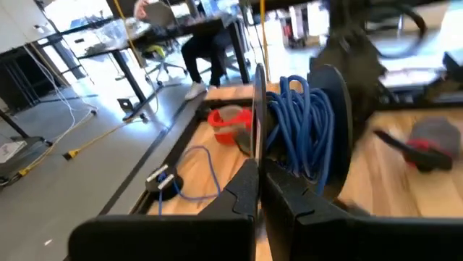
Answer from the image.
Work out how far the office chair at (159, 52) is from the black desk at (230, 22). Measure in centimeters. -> 181.1 cm
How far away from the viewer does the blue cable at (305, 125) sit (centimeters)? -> 12.0 cm
